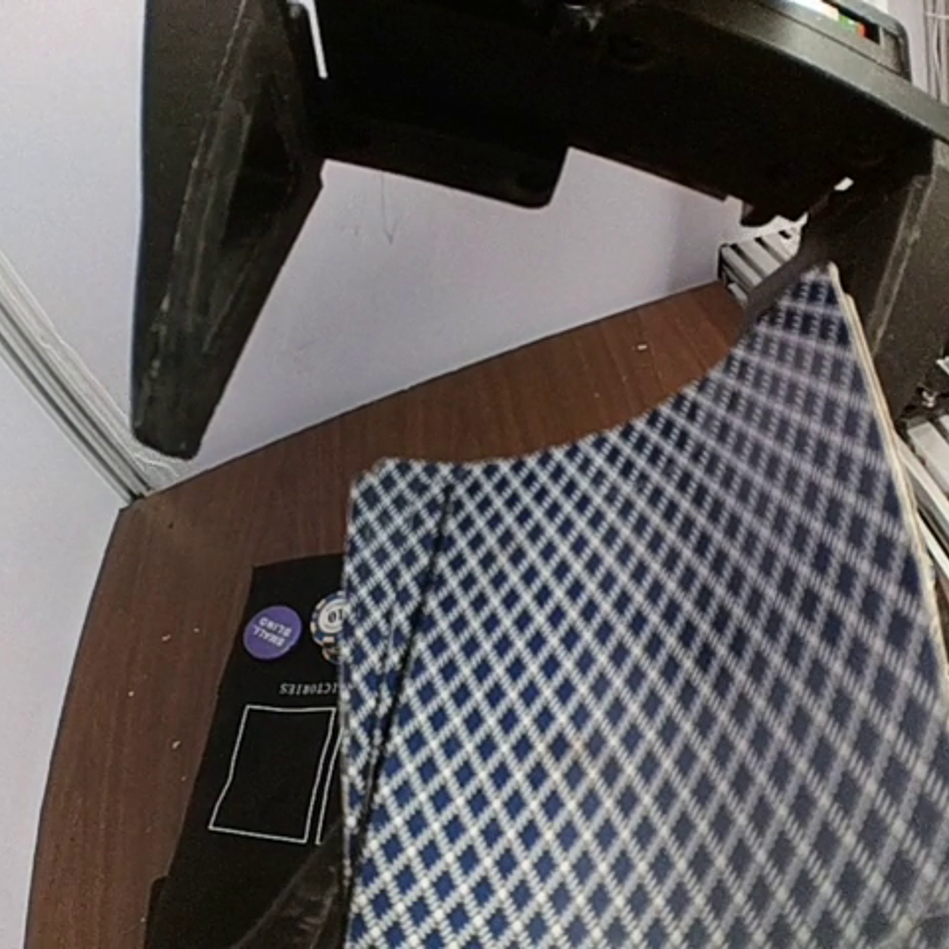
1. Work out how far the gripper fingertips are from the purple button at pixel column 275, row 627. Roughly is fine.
That's about 42cm.
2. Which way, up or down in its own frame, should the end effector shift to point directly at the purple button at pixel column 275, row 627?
The gripper should go down.
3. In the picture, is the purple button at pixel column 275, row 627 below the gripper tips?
No.
